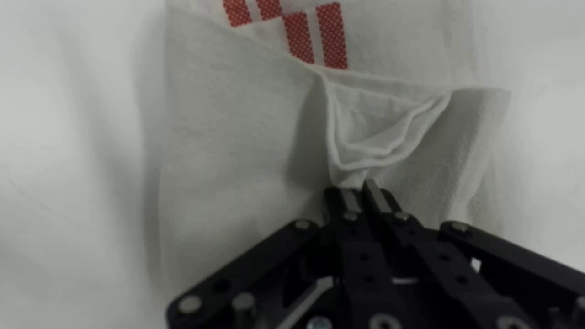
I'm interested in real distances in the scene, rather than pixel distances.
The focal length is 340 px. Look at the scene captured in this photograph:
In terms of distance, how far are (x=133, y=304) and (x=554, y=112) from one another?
248 millimetres

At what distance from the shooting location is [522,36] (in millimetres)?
176

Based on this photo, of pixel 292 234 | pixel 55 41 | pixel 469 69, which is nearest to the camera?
pixel 292 234

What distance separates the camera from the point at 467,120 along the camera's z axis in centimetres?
16.5

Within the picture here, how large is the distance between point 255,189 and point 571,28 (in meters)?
0.19

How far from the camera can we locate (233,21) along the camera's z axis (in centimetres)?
15.1

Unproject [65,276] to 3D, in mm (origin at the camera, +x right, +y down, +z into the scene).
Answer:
(-110, 53, 161)

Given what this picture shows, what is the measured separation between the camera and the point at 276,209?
167 mm

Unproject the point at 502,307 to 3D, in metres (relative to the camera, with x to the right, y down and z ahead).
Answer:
(0.049, 0.033, 0.079)

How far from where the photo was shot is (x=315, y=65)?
0.518 feet

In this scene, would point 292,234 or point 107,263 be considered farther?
point 107,263

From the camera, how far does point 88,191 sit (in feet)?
0.51

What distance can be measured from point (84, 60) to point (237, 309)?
12.9cm

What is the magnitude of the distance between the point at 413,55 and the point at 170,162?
12.8 cm

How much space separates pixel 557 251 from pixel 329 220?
0.16 m

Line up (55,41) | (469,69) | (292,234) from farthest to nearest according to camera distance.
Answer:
(469,69)
(55,41)
(292,234)

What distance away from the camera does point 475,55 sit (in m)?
0.17

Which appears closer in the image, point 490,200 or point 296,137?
point 296,137

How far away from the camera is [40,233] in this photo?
156 mm

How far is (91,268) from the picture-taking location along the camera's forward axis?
162 mm

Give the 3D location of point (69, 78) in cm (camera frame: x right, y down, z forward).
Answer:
(-9.9, -3.9, 14.7)

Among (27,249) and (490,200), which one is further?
(490,200)

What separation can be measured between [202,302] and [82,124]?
111 mm
